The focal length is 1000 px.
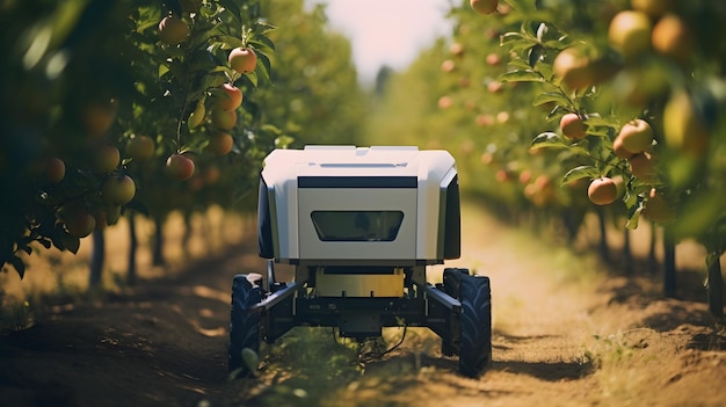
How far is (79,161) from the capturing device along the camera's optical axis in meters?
6.71

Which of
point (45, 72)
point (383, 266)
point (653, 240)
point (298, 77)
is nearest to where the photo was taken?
point (45, 72)

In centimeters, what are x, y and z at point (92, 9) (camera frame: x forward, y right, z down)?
(425, -115, -82)

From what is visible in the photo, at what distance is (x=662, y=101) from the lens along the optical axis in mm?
5535

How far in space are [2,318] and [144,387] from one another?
2.84 m

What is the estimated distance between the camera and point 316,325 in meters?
7.09

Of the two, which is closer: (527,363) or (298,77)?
(527,363)

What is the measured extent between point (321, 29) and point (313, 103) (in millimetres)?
2132

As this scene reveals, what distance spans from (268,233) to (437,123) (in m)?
16.5

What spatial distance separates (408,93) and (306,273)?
92.9 feet

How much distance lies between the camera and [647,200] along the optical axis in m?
7.03

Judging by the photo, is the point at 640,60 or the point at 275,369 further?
the point at 275,369

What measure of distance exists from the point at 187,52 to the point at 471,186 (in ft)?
62.8

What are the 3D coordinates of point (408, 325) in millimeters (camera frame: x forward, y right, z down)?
(7012, 321, 853)

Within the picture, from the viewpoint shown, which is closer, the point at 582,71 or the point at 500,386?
the point at 582,71

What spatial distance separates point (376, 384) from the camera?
6145mm

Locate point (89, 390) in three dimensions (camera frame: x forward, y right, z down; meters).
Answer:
(6.04, -1.65, 1.13)

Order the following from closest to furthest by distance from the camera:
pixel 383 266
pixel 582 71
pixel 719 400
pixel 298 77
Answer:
pixel 582 71
pixel 719 400
pixel 383 266
pixel 298 77

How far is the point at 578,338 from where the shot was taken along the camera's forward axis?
9.08m

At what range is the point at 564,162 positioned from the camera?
11398 millimetres

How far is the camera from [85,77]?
4.50m

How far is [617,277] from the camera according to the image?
13070 mm

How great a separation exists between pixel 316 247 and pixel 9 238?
217 cm
